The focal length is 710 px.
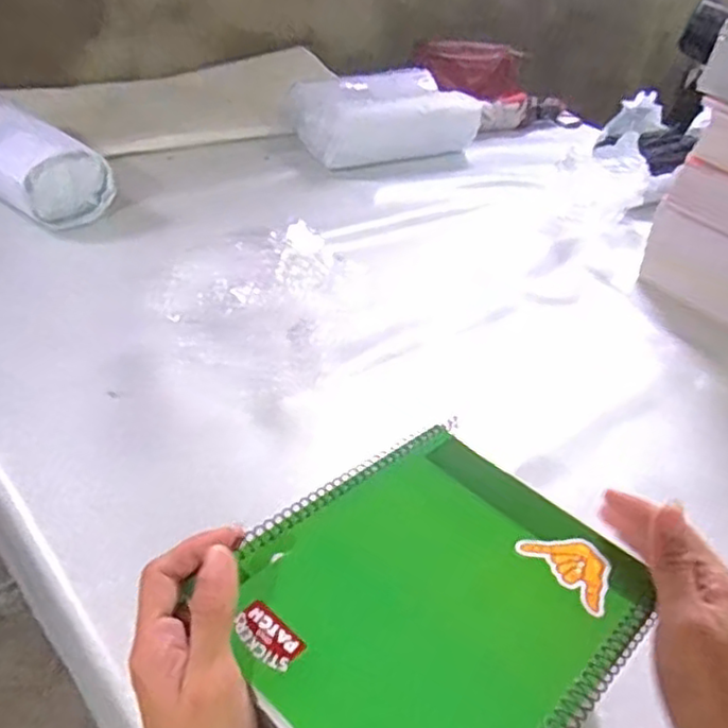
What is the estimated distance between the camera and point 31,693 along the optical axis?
117.8 centimetres

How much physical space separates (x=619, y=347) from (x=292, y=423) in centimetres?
36.1

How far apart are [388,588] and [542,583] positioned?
0.287ft

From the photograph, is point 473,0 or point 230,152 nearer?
point 230,152

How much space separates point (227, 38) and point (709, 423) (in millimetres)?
1117

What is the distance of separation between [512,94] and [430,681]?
115.1cm

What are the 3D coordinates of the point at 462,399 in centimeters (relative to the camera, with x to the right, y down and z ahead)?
(9.4, 3.4, 68.2)

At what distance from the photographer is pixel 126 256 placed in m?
0.811

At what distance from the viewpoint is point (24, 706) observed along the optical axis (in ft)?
3.830

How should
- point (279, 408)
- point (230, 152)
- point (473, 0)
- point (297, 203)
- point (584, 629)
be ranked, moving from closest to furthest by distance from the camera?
point (584, 629) < point (279, 408) < point (297, 203) < point (230, 152) < point (473, 0)

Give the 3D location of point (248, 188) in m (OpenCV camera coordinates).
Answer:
(-0.159, -0.242, 0.976)

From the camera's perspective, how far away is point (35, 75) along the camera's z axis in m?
1.154

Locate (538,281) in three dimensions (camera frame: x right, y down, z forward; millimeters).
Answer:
(208, -98, 844)

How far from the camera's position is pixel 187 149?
110.0 centimetres

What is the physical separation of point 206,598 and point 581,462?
1.333ft

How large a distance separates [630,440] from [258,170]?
666 millimetres

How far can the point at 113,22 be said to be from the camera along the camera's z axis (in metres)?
1.181

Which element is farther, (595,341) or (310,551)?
(595,341)

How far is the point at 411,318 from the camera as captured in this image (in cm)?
76.7

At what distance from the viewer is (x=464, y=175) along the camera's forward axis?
1091 millimetres

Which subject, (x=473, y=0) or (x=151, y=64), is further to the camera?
(x=473, y=0)

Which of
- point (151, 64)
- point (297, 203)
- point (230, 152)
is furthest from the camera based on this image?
point (151, 64)

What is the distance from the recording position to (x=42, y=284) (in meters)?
0.749
